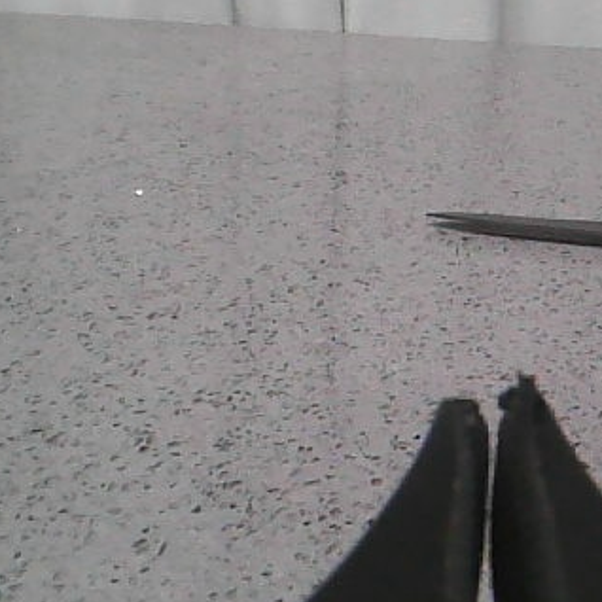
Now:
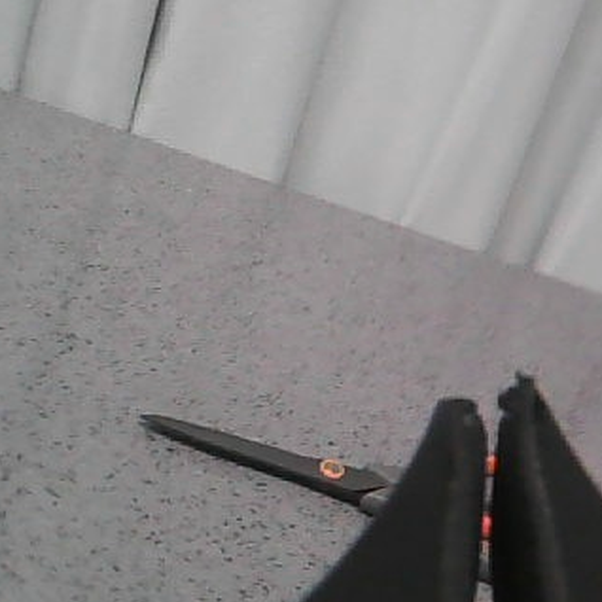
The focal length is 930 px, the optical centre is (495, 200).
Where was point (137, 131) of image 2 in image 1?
[351, 28]
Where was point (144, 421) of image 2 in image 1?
[431, 221]
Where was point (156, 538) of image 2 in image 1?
[474, 303]
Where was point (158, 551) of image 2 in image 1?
[479, 312]
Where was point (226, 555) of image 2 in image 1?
[550, 307]
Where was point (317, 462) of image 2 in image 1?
out of view
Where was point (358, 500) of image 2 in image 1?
out of view
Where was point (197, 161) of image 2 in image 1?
[414, 41]
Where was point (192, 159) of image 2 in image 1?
[409, 40]
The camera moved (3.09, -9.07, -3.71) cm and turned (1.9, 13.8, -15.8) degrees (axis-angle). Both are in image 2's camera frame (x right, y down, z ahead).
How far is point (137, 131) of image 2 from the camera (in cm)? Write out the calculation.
Match in image 1: (351, 28)
Lens distortion: small
With the camera's turn undone = (351, 28) rotated by (-1.9, -13.8, 15.8) degrees = (166, -17)
Shift in y = -17 − 131 = -148 px
Pixels from centre = -17 − 200 = -217 px
Depth = (focal length × move down − pixels from centre × move ahead) ÷ shift = (930 × (-9.07) − (-217) × (-3.71)) ÷ (-148) = (-8435.1 − 805.07) ÷ (-148) = -9240.17 ÷ (-148) = 62.4 cm
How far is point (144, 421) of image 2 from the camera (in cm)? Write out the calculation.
Match in image 1: (431, 221)
Lens distortion: small
With the camera's turn undone = (431, 221) rotated by (-1.9, -13.8, 15.8) degrees = (192, 202)
Shift in y = 202 − 421 = -219 px
Pixels from centre = 202 − 200 = 2 px
Depth = (focal length × move down − pixels from centre × move ahead) ÷ shift = (930 × (-9.07) − 2 × (-3.71)) ÷ (-219) = (-8435.1 − (-7.42)) ÷ (-219) = -8427.68 ÷ (-219) = 38.5 cm
